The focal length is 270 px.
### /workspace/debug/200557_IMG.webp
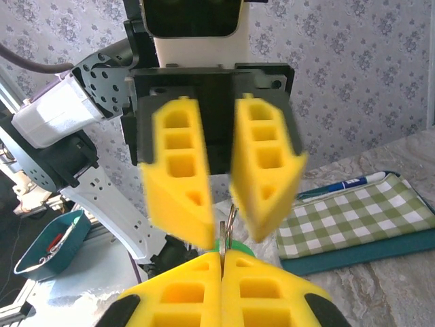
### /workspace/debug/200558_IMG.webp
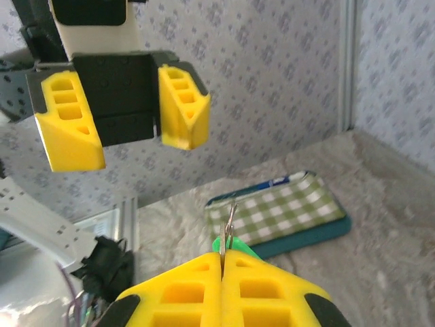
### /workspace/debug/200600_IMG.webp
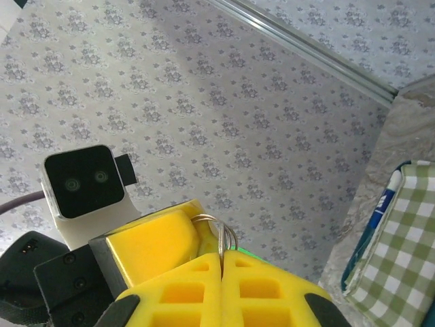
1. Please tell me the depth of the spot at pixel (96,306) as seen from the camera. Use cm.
14.2
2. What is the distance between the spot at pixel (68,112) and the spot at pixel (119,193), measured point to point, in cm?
56.0
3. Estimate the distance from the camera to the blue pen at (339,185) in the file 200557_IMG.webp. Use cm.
63.9
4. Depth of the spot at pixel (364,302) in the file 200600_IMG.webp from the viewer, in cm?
48.3
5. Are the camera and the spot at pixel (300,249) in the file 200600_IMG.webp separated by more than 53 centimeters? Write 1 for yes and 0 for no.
1
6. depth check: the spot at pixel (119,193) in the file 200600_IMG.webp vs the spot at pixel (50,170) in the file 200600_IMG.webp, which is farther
spot at pixel (119,193) in the file 200600_IMG.webp
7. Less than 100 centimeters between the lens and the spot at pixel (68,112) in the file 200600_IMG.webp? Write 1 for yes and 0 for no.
1
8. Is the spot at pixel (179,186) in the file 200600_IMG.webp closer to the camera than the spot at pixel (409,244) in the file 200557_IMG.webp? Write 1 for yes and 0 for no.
0
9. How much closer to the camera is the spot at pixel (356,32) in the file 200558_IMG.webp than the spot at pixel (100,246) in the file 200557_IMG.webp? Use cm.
11.2
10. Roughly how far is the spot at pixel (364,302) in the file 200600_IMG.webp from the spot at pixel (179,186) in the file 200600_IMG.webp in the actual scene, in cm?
45.4
